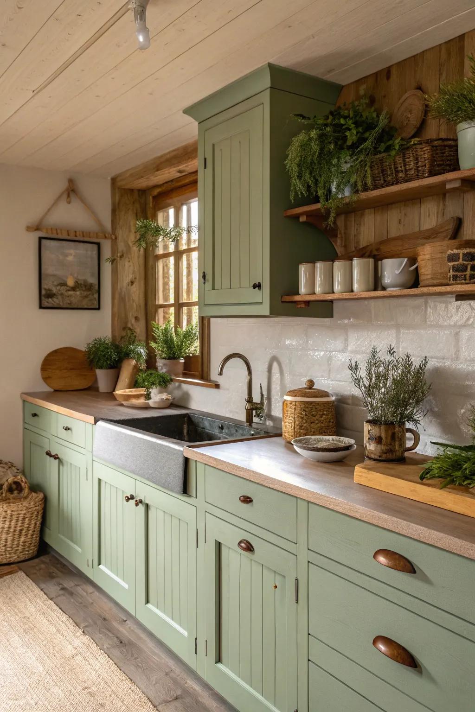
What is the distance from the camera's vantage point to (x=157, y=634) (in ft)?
8.20

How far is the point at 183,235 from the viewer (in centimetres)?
375

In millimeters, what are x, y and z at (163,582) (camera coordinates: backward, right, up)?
(-2455, -306, -934)

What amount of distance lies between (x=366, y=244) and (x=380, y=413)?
752 mm

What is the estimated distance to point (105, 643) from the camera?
2.60 meters

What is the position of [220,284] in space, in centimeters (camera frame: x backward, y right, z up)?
(-259, -8, 31)

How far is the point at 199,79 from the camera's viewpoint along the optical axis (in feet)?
8.25

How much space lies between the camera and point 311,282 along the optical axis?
2.26 meters

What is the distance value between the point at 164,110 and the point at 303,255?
43.2 inches

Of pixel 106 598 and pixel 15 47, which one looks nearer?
pixel 15 47

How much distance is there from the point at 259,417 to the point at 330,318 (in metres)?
0.62

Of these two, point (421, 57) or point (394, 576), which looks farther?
point (421, 57)

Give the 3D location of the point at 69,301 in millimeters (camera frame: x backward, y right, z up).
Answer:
(-4047, -1140, 366)

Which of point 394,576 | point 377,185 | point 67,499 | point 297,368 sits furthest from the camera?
point 67,499

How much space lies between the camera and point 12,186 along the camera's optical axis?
3.82 metres

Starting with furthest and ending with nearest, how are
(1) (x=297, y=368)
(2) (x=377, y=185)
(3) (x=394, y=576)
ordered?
(1) (x=297, y=368) → (2) (x=377, y=185) → (3) (x=394, y=576)

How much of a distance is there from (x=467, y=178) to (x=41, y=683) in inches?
93.6

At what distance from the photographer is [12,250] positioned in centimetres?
383

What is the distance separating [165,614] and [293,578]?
37.0 inches

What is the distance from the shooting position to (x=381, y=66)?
7.47 feet

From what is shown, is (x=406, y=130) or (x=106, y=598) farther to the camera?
(x=106, y=598)

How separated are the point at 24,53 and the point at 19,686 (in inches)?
95.8

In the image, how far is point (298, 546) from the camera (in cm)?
173
